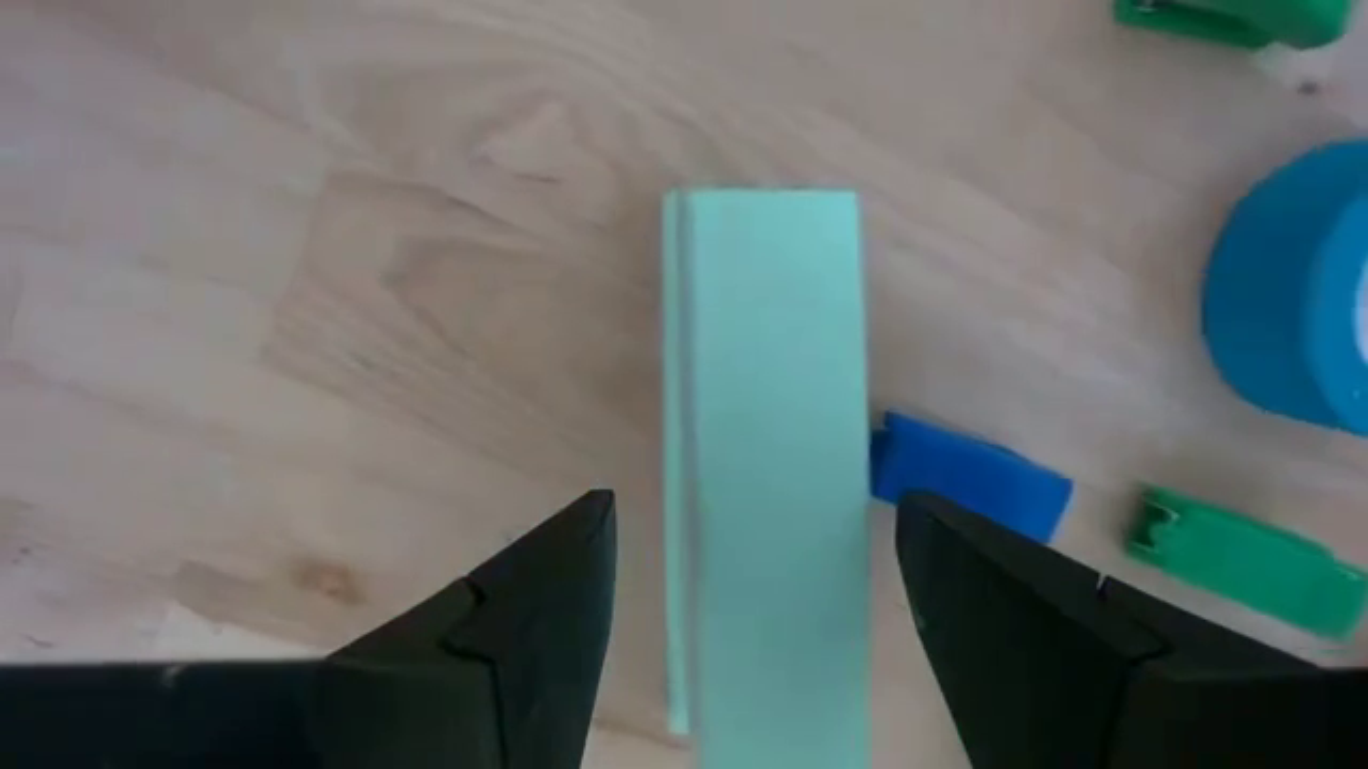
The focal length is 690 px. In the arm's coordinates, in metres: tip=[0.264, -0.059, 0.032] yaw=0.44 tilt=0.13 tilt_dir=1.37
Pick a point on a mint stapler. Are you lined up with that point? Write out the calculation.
Mint stapler: at (764, 447)
Where the gripper would land: (752, 508)
Gap right in the picture ≈ 0.002 m
Gap up in the picture ≈ 0.010 m
Picture right, in the arm's axes = (cos(yaw), sin(yaw)) = (cos(0.44), sin(0.44)) = (0.905, 0.426)
Picture up, in the arm's axes = (-sin(yaw), cos(yaw)) = (-0.426, 0.905)
Move = gap right × picture right + gap up × picture up = 0.002 × (0.905, 0.426) + 0.010 × (-0.426, 0.905) = (-0.002, 0.010) m
Goal = tip + move = (0.264, -0.059) + (-0.002, 0.010) = (0.262, -0.049) m
Distance to move = √((-0.002)² + 0.010²) = 0.010 m
Lined up (within 0.02 m)? 0.010 < 0.02, so yes
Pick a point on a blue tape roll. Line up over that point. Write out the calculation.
Blue tape roll: at (1294, 289)
Where the gripper would land: (752, 508)
Gap right in the picture ≈ 0.111 m
Gap up in the picture ≈ 0.032 m
Picture right, in the arm's axes = (cos(yaw), sin(yaw)) = (cos(0.44), sin(0.44)) = (0.905, 0.426)
Picture up, in the arm's axes = (-sin(yaw), cos(yaw)) = (-0.426, 0.905)
Move = gap right × picture right + gap up × picture up = 0.111 × (0.905, 0.426) + 0.032 × (-0.426, 0.905) = (0.087, 0.076) m
Goal = tip + move = (0.264, -0.059) + (0.087, 0.076) = (0.351, 0.017) m
Distance to move = √(0.087² + 0.076²) = 0.116 m
Lined up already (within 0.02 m)? 0.116 ≥ 0.02, so no
